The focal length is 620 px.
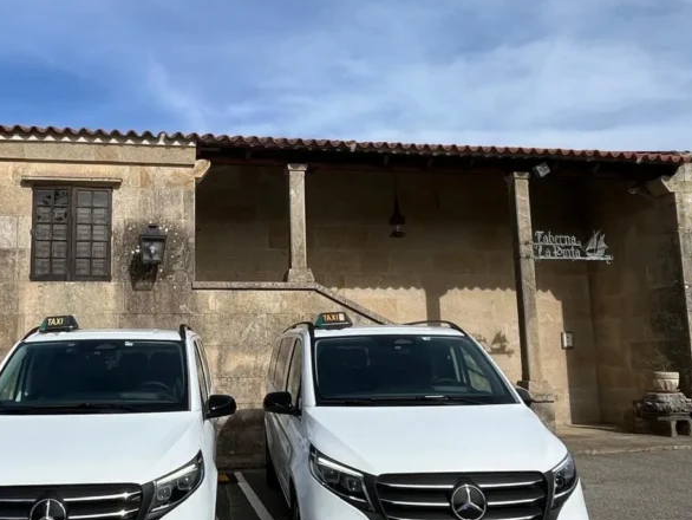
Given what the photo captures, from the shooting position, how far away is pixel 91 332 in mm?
5146

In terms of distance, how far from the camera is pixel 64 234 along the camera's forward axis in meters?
9.13

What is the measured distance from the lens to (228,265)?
11844mm

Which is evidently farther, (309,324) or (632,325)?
(632,325)

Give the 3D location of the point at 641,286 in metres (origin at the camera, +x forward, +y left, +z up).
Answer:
(13.06, -5.65, -0.53)

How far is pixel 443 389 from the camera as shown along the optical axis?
16.2ft

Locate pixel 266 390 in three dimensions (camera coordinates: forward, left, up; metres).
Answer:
(8.78, 1.16, -1.87)

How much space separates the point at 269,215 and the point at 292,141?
244cm

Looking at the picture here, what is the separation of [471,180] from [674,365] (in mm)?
5081

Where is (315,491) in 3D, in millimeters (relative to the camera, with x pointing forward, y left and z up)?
(3827, 197, -1429)

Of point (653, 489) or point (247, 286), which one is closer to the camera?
point (653, 489)

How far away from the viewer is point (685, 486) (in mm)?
7636

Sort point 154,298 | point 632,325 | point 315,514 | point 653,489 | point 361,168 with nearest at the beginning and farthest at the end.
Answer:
point 315,514
point 653,489
point 154,298
point 361,168
point 632,325

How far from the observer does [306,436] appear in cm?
423

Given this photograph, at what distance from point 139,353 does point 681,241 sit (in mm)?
10619

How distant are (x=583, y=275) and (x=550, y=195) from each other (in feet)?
6.25

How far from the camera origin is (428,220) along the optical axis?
13.3m

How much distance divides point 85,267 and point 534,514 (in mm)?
7535

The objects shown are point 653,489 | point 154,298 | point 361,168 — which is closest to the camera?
point 653,489

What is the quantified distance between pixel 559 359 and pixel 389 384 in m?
10.1

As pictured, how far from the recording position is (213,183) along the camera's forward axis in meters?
12.0

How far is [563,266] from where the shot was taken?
14416mm

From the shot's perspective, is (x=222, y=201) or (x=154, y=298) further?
(x=222, y=201)
